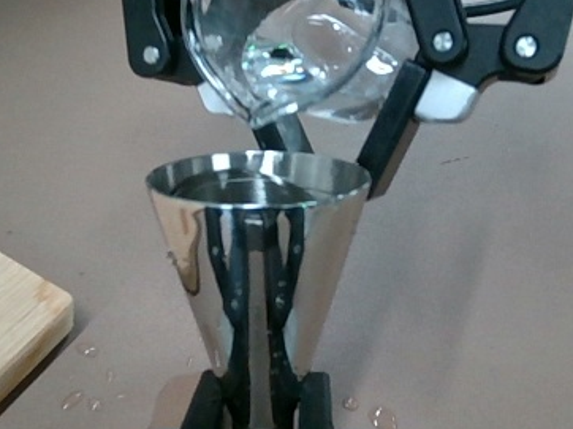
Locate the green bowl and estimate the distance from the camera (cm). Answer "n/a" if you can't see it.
n/a

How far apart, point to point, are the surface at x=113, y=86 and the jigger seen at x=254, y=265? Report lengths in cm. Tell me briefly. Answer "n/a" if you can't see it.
The distance from the surface at x=113, y=86 to the jigger seen at x=254, y=265 is 27.3cm.

